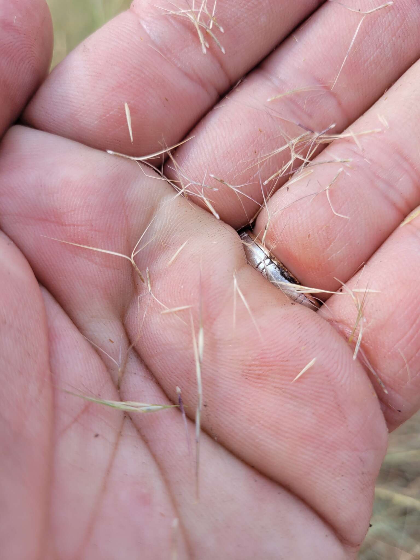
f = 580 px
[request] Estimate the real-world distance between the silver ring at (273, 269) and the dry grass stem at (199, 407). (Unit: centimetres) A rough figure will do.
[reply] 3 cm
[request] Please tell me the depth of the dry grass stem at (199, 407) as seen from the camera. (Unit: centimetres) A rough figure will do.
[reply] 9 cm
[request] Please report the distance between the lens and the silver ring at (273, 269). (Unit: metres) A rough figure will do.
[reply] 0.11 m
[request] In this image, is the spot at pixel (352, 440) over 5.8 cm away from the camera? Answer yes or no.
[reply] Yes
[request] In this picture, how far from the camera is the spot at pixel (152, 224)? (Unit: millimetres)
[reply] 102 mm
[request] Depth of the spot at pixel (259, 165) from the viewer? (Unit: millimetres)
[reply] 110 mm
